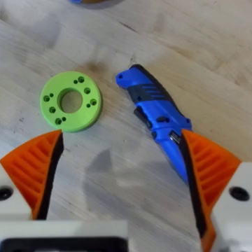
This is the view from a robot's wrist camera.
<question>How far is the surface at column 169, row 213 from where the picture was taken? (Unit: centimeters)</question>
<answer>36.0 cm</answer>
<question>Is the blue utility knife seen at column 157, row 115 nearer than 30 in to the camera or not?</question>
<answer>yes</answer>
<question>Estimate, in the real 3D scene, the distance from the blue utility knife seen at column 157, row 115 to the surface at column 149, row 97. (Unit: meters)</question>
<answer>0.025 m</answer>
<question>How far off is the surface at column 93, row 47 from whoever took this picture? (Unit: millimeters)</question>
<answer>395 mm</answer>
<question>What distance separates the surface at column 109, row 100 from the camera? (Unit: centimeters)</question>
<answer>38.2 cm</answer>
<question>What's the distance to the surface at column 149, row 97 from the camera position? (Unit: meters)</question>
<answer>0.339 m</answer>
